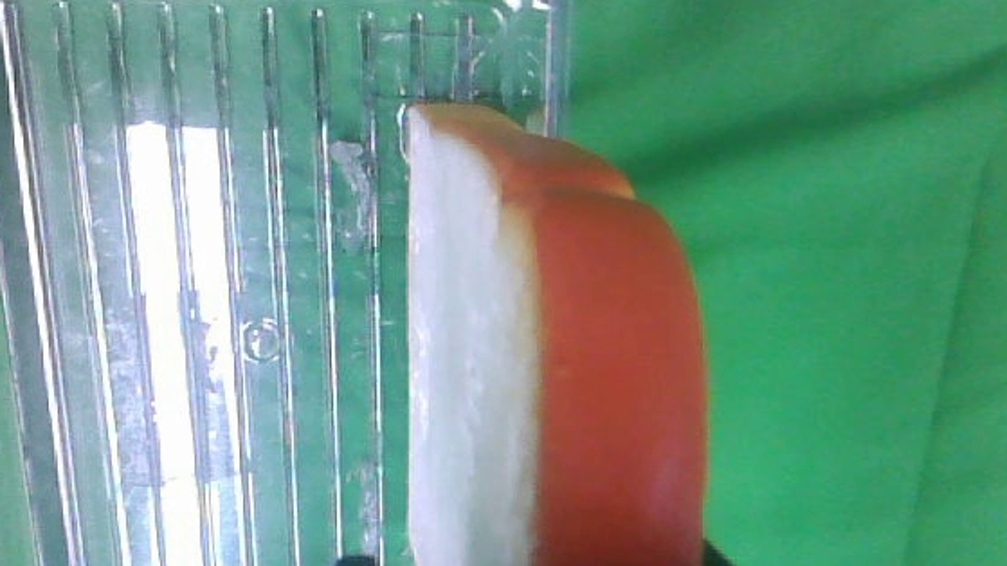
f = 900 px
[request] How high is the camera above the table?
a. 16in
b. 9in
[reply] b
